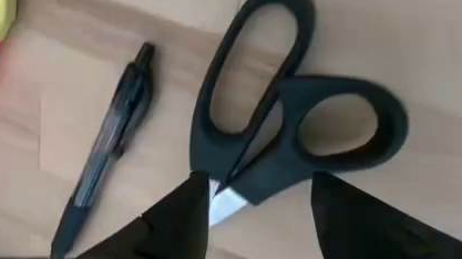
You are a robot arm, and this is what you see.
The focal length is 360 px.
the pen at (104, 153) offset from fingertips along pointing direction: 47 mm
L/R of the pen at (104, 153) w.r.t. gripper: left
